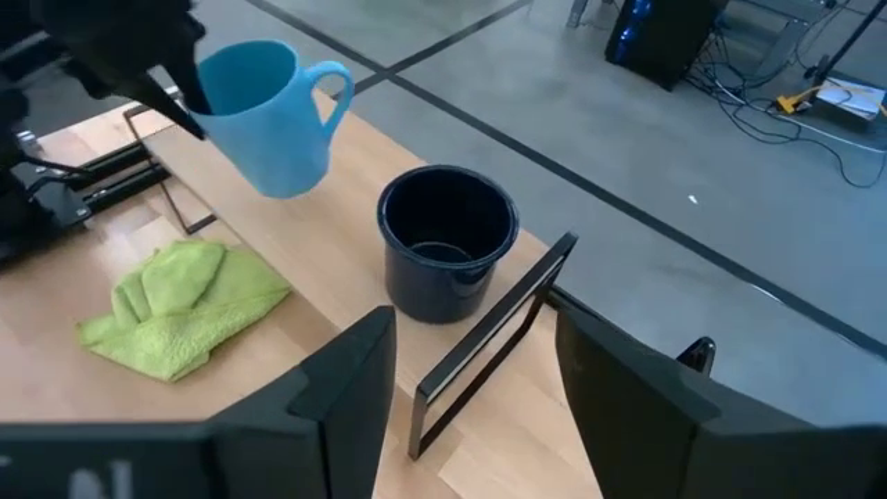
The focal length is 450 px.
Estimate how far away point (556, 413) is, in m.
0.48
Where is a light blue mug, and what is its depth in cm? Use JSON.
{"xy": [270, 114], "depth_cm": 30.5}
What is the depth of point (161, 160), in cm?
45.0
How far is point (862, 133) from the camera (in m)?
2.44
